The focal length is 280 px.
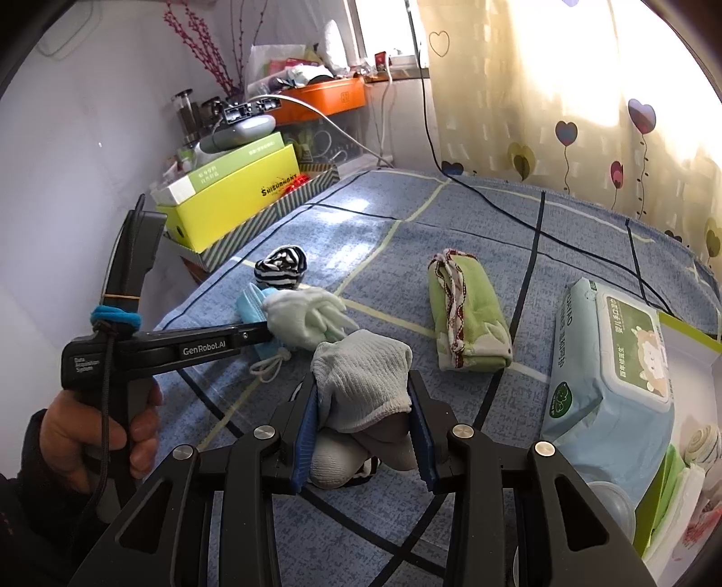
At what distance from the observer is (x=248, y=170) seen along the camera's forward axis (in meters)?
0.43

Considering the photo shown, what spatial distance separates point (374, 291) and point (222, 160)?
356mm

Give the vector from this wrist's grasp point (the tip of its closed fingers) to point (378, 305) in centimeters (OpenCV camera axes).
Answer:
(1.6, -3.8, 13.1)

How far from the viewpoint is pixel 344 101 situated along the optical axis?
490 millimetres

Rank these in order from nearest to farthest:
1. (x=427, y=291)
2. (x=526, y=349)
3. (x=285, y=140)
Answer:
(x=526, y=349)
(x=427, y=291)
(x=285, y=140)

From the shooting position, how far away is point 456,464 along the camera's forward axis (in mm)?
66

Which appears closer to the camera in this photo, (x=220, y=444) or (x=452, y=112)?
(x=220, y=444)

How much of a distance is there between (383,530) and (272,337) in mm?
168

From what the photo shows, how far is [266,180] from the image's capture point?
1.535 ft

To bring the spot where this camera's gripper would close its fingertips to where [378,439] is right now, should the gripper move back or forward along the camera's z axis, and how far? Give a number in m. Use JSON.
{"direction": "back", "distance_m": 0.031}

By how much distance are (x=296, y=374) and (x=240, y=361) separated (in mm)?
63

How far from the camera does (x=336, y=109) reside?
488 millimetres

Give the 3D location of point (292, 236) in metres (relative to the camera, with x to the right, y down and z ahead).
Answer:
(-0.094, -0.098, 0.367)

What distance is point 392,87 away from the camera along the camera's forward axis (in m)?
0.49

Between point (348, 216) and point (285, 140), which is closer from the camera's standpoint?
point (348, 216)

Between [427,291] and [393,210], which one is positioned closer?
[427,291]

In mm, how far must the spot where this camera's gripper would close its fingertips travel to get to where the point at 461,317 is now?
99

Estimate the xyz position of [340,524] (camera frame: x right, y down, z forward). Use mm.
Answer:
(-12, 136, 135)

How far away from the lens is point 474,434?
7.2 centimetres

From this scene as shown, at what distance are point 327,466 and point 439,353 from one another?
125 mm

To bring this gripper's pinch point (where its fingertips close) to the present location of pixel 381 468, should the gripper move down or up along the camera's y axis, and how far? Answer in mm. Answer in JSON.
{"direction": "down", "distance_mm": 69}

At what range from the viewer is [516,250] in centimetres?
27.5

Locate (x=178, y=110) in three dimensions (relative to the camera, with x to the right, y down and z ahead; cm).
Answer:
(-63.5, -68.9, 63.0)

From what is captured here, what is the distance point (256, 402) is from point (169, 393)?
109 mm

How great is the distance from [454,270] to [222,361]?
227mm

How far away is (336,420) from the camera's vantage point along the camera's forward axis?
0.345ft

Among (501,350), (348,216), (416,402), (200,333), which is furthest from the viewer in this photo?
(348,216)
